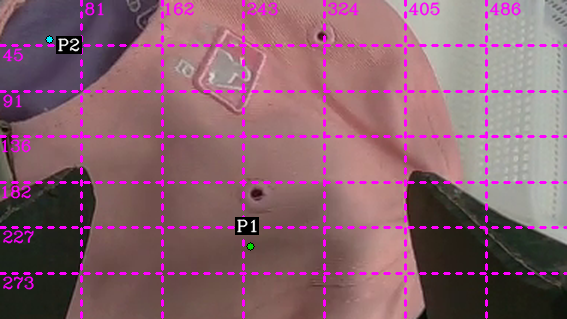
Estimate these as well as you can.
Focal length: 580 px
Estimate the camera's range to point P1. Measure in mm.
184 mm.

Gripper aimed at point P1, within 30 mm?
nope

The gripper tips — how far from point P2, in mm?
I'd put it at 88 mm.

